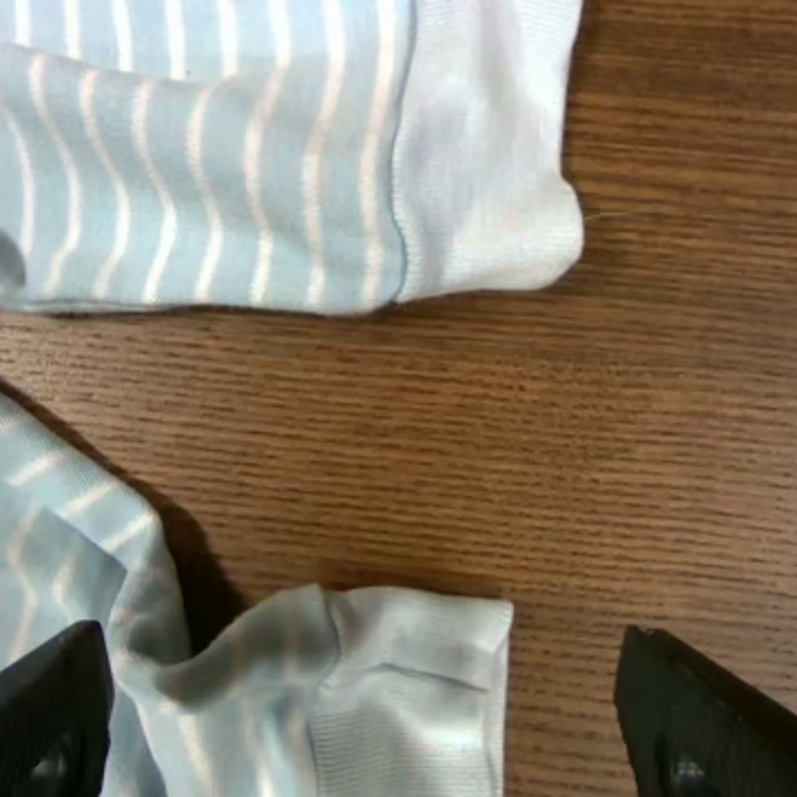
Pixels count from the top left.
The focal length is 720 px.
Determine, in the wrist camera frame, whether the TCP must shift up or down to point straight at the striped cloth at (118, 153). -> That's a move up.
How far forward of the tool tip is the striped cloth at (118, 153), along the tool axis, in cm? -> Estimated 7.1 cm.
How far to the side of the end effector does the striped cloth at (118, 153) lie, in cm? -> Around 5.0 cm to the left.
